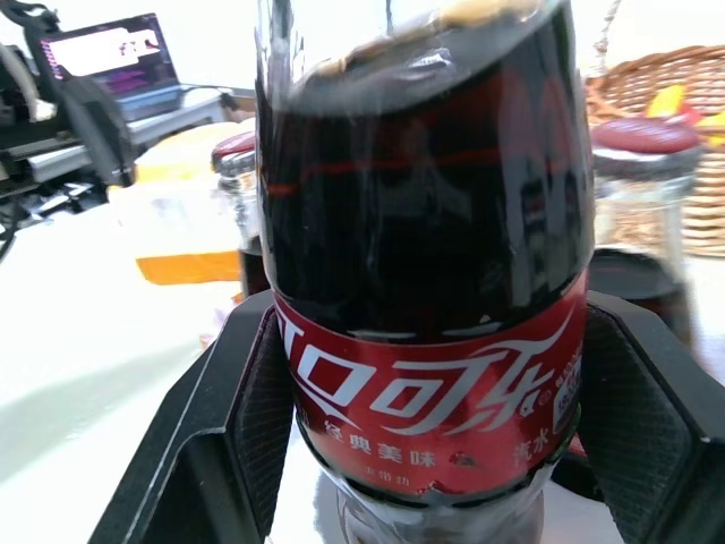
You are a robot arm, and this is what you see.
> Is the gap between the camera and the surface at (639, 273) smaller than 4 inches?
No.
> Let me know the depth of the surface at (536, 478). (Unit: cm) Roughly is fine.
Around 7 centimetres.
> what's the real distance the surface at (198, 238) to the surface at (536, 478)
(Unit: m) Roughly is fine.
Around 0.38 metres.
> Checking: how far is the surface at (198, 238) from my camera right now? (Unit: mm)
Around 399 millimetres.
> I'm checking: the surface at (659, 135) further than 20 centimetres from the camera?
No.
